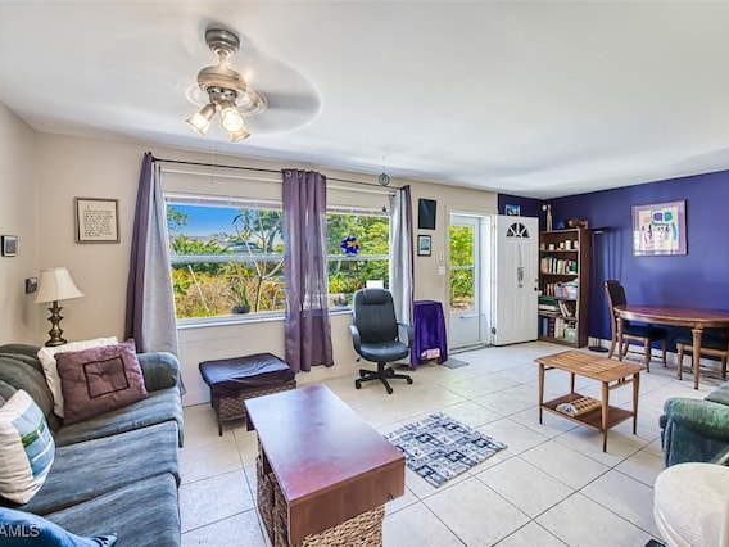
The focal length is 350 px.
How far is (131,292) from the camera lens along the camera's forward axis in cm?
293

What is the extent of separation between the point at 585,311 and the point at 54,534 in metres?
5.98

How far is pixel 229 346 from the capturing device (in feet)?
11.1

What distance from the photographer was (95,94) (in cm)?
208

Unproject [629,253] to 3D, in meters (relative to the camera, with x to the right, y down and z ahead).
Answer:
(3.68, -0.28, 4.85)

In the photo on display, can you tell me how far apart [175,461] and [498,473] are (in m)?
1.86

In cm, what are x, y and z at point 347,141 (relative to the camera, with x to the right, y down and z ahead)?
(-15, -113, 298)

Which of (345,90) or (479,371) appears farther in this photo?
(479,371)

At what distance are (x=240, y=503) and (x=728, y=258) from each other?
17.9 ft

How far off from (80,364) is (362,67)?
2344 millimetres

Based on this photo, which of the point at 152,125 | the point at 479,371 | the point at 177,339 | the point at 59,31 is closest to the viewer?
the point at 59,31

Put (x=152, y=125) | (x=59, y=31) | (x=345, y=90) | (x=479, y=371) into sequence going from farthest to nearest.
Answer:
(x=479, y=371) → (x=152, y=125) → (x=345, y=90) → (x=59, y=31)

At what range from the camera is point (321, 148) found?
3152 millimetres

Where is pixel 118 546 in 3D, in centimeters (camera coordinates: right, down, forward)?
(-78, 86, 109)

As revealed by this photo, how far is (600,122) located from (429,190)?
220 cm

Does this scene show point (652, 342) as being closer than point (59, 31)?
No

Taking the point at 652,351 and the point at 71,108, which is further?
the point at 652,351

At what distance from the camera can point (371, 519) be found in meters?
1.46

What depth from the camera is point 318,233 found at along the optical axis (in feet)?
11.9

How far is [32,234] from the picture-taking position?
8.60ft

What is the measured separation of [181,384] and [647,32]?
3668 mm

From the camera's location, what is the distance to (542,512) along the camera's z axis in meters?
1.85

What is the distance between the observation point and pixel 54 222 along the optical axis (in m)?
2.73
